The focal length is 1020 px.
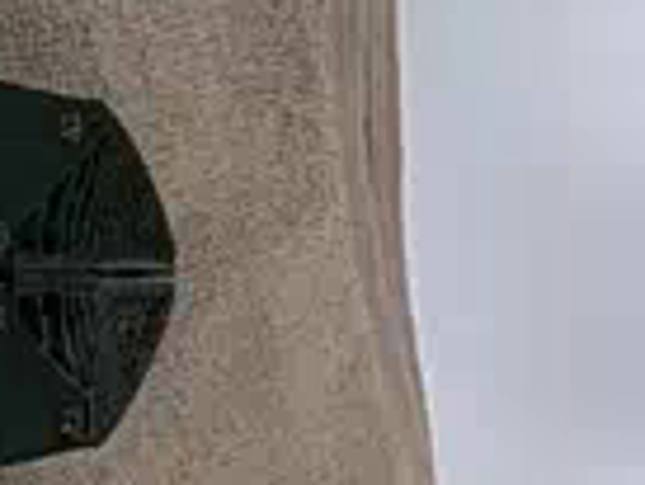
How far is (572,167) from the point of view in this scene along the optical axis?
35.8cm

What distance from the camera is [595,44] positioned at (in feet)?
1.164

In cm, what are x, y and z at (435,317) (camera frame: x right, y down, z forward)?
(3.6, 2.3, 31.4)

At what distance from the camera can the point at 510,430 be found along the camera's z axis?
357 millimetres

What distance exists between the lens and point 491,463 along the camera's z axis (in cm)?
34.9

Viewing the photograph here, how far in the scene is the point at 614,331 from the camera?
0.400 metres

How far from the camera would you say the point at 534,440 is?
0.369 meters

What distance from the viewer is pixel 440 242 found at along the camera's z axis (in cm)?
30.9

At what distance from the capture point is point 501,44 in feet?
1.036

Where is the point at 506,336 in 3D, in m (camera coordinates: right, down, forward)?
(0.063, 0.032, 0.344)

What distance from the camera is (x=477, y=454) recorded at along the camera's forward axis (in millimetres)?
342

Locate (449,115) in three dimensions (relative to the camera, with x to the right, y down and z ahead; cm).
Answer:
(3.9, -3.8, 30.3)
